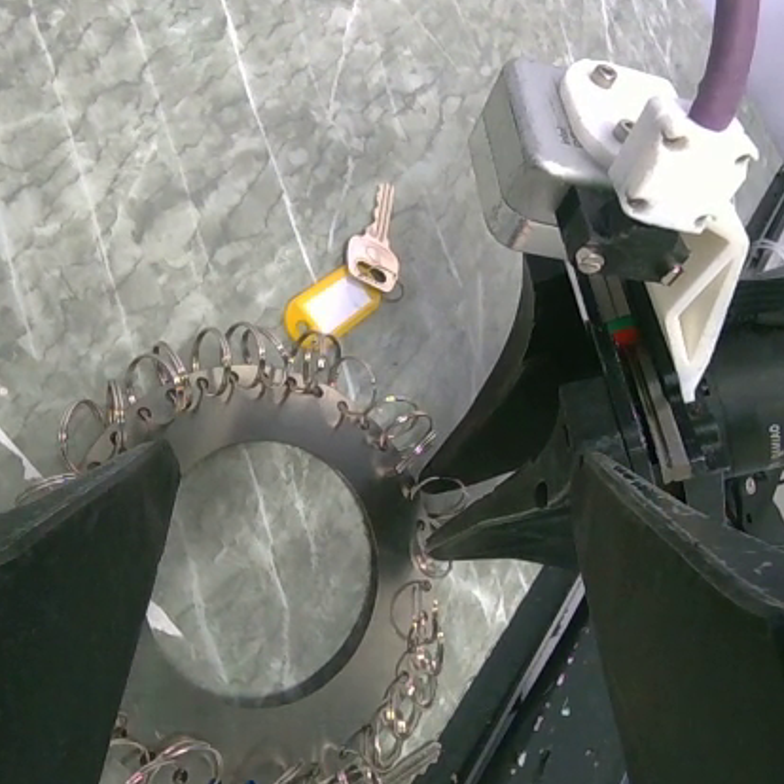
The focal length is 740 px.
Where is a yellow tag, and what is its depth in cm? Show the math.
Pixel: (336, 303)
Edges: (315, 285), (346, 331)
Apparent size = √((346 − 315)² + (331 − 285)²) = 55 px
Real size ≈ 2.1 cm
Distance from the camera = focal length × real size / apparent size = 740 × 2.1 / 55 = 28.3 cm
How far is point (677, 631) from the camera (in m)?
0.094
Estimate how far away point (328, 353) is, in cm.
28.5
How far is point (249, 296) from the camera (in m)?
0.269
